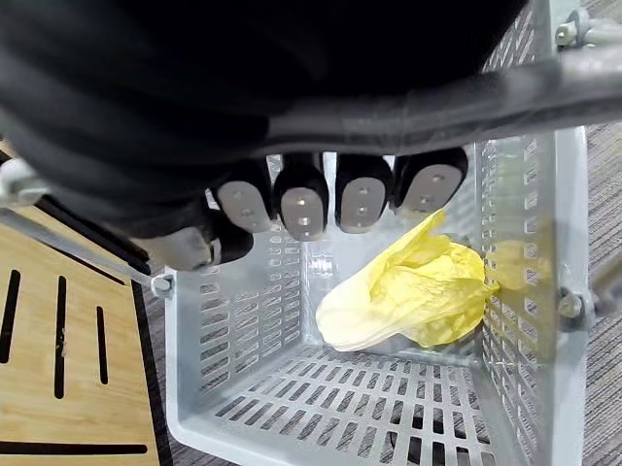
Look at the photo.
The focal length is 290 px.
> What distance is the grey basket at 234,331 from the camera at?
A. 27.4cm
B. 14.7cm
A
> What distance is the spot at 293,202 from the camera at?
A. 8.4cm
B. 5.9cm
A
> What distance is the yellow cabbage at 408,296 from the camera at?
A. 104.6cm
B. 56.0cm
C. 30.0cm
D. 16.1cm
C
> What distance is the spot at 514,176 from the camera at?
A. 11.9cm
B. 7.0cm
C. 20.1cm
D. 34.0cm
C
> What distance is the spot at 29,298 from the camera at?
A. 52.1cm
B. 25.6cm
A
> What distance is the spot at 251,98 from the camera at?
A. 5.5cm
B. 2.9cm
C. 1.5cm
A
